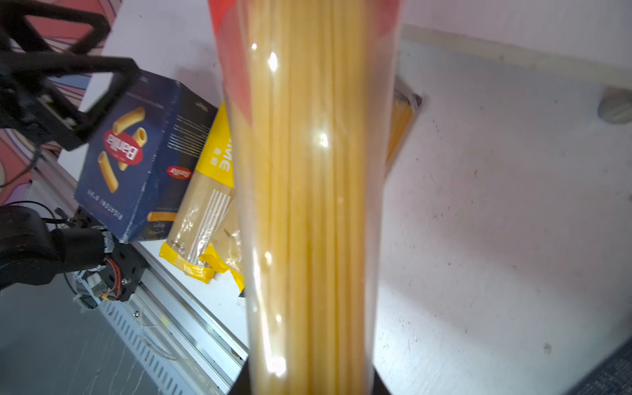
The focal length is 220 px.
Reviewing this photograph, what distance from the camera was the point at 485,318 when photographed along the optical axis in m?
0.204

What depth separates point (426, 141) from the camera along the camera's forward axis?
0.237 meters

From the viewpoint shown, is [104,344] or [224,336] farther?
[104,344]

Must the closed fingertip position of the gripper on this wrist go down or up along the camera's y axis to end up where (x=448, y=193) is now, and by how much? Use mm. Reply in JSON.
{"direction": "up", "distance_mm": 53}

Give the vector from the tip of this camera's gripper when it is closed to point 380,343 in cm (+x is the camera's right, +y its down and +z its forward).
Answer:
(8.2, 9.3, 13.6)

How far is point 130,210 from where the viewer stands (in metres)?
0.278

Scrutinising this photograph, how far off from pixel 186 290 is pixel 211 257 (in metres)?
0.087

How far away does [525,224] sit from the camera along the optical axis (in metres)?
0.202

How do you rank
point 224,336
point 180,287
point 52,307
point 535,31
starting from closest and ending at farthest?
point 535,31 → point 224,336 → point 180,287 → point 52,307

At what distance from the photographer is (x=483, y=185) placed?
8.49 inches

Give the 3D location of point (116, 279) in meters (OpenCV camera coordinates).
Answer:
(-0.299, 0.124, 0.353)

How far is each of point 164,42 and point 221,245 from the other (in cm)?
36.8

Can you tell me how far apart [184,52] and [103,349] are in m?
0.478

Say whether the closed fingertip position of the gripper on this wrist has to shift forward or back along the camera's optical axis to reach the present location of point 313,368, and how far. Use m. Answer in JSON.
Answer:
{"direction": "back", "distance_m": 0.041}

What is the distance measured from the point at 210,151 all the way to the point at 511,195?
33.7cm

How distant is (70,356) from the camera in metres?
0.382

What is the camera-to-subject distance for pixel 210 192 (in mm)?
292

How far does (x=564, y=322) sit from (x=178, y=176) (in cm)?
42.0

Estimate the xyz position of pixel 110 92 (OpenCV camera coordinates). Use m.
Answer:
(-0.170, -0.086, 0.195)

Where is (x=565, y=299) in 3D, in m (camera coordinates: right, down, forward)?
(0.223, 0.081, 0.188)

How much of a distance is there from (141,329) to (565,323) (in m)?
0.499

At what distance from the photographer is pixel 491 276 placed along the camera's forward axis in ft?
0.676

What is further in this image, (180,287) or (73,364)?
(73,364)

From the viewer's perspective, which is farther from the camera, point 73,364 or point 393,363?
point 73,364

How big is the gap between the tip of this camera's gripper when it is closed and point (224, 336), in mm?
254

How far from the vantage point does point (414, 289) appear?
22.6 cm

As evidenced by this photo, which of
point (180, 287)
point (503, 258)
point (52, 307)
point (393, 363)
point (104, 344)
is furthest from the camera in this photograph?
point (52, 307)
